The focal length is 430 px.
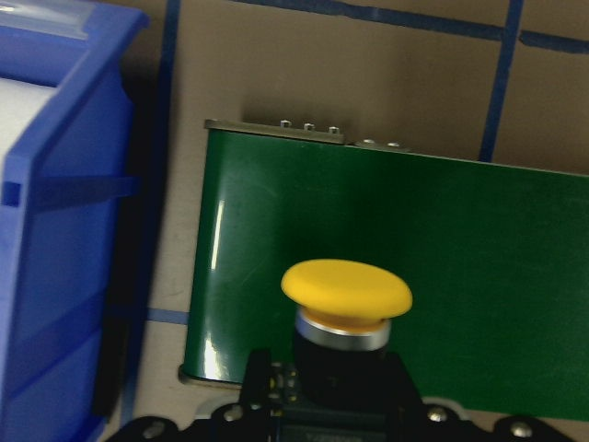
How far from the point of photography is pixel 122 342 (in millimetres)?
347

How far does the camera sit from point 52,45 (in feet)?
0.827

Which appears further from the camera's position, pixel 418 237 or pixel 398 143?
pixel 398 143

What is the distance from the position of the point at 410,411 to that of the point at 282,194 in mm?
157

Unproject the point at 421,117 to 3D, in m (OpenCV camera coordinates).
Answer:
(0.088, -0.076, 0.317)

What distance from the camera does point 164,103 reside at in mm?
314

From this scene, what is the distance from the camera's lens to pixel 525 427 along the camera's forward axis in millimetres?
106

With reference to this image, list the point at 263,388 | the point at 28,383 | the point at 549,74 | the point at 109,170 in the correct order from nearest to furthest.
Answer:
1. the point at 263,388
2. the point at 28,383
3. the point at 109,170
4. the point at 549,74

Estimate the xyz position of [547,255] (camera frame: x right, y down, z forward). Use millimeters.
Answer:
(145, 20, 255)

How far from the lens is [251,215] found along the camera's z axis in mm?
256

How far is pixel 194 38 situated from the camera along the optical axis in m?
0.306

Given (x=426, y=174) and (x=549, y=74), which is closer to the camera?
(x=426, y=174)

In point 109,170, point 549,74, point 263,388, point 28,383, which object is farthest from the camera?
point 549,74

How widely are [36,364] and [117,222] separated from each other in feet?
0.379

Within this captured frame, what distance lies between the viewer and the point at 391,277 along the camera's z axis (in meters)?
0.162

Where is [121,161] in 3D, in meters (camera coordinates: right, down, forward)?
(-0.131, -0.043, 0.312)

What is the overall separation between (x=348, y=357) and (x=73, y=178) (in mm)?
186

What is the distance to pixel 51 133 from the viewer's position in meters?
0.196

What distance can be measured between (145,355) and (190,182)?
5.78 inches

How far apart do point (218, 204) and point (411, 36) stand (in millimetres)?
184

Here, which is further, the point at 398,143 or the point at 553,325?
the point at 398,143

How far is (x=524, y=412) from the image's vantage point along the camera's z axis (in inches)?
10.52

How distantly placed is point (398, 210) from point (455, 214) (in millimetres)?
34
